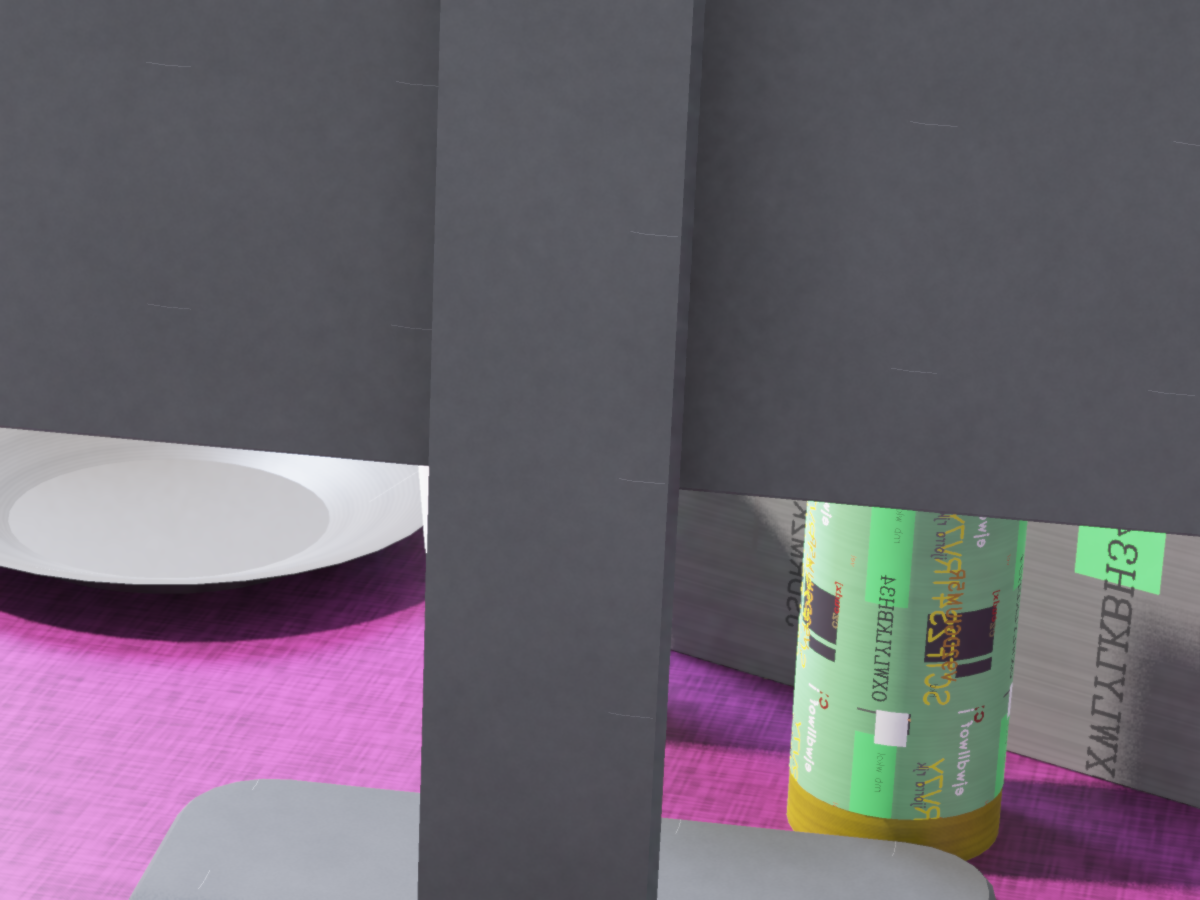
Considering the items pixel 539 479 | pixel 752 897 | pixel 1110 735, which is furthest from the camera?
pixel 1110 735

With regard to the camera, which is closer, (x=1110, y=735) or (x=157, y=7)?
(x=157, y=7)

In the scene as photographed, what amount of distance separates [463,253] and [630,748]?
0.12 m

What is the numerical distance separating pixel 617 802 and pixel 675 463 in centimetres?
8.2

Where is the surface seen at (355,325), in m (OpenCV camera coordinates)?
(-0.057, -0.029, 0.800)

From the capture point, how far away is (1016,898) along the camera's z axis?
0.92m

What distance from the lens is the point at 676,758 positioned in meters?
0.99

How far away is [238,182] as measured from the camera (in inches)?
31.18

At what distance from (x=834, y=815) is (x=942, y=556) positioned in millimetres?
83

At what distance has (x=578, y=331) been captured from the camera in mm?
764

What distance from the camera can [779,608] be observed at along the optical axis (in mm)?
1031

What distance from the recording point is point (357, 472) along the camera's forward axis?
116.1cm

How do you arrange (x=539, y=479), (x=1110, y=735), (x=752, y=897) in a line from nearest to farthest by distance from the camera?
(x=539, y=479)
(x=752, y=897)
(x=1110, y=735)

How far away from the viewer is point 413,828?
3.012 feet

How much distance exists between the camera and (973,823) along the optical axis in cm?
93.3

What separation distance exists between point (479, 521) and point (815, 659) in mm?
169

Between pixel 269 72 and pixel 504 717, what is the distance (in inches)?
6.25

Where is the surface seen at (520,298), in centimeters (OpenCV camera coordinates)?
(-1.8, -3.4, 76.4)

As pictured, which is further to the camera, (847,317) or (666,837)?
(666,837)

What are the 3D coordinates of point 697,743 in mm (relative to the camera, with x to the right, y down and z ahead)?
(28, 85, 998)

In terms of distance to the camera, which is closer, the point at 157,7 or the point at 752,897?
the point at 157,7

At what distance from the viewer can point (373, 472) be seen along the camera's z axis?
1158mm

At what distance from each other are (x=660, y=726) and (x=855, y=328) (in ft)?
0.35
